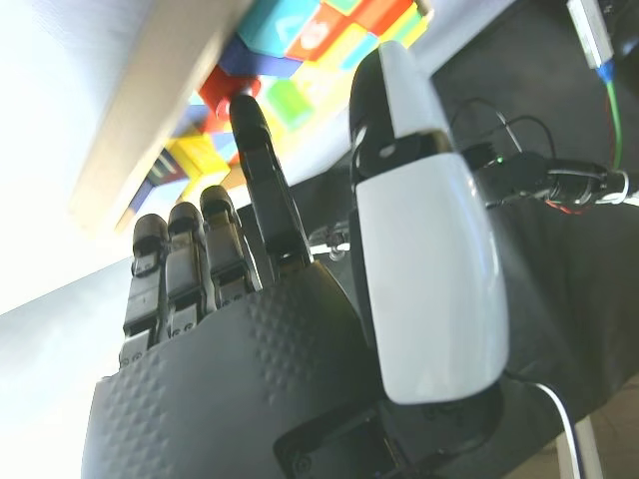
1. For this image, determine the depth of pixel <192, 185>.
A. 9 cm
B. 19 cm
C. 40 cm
B
